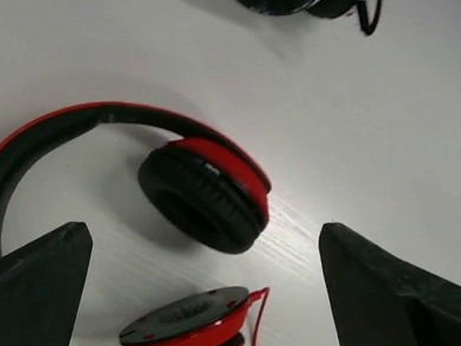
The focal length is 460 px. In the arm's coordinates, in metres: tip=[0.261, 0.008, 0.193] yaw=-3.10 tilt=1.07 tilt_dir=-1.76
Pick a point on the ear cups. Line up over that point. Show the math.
Ear cups: pixel (205, 201)
Going straight down, the gripper lands at: (111, 237)
Gap right in the image ≈ 0.045 m
Gap up in the image ≈ 0.021 m
Image right, in the arm's axes = (cos(yaw), sin(yaw)) = (cos(-3.10), sin(-3.10)) = (-0.999, -0.042)
Image up, in the arm's axes = (-sin(yaw), cos(yaw)) = (0.042, -0.999)
Move = gap right × image right + gap up × image up = 0.045 × (-0.999, -0.042) + 0.021 × (0.042, -0.999) = (-0.044, -0.023) m
New position = tip + move = (0.261, 0.008) + (-0.044, -0.023) = (0.217, -0.015) m
Distance to move = √((-0.044)² + (-0.023)²) = 0.050 m
Lined up before moving (within 0.02 m)? 0.050 ≥ 0.02, so no
